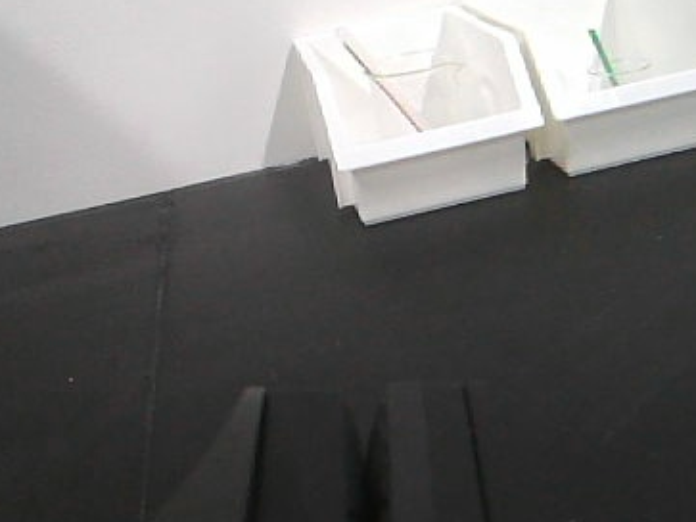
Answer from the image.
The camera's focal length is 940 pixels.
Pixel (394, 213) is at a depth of 69.1 cm.
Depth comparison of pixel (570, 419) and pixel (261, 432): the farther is pixel (570, 419).
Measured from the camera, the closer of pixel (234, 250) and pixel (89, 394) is pixel (89, 394).
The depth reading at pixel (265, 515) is 9.5 cm.
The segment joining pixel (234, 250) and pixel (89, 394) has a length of 18.9 cm.
